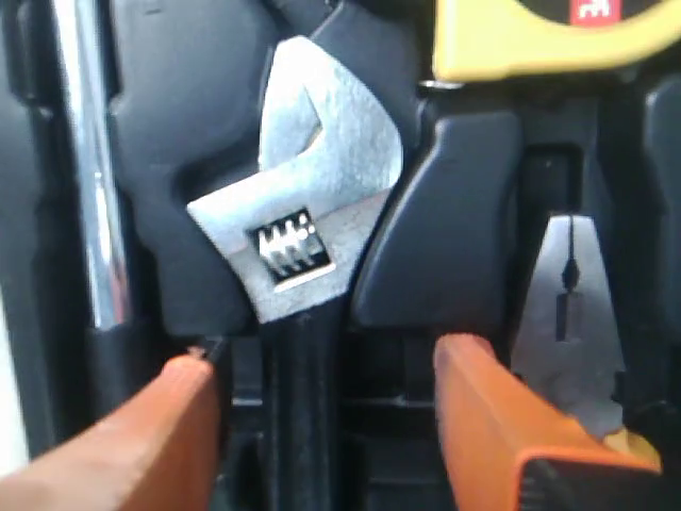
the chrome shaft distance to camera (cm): 11.9
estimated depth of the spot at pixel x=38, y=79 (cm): 11.6
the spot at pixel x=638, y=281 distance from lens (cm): 11.1
